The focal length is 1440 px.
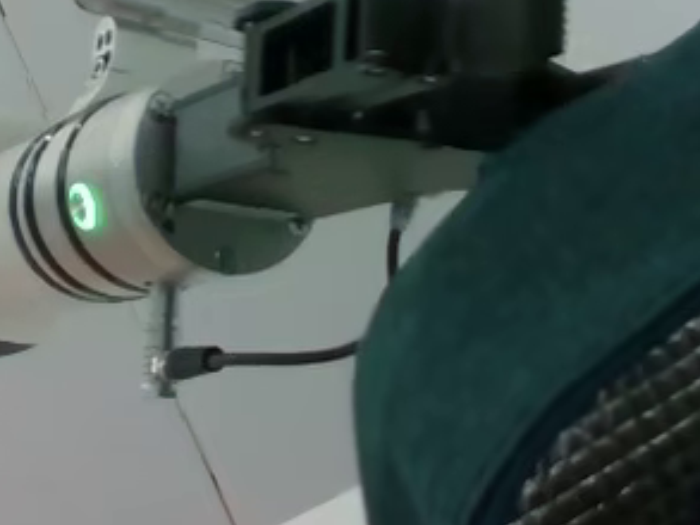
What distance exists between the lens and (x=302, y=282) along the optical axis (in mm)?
1615

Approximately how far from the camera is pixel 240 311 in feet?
5.277

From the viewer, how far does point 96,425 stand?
1598mm

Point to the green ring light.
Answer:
(80, 204)

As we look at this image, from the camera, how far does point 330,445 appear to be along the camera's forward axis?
65.28 inches
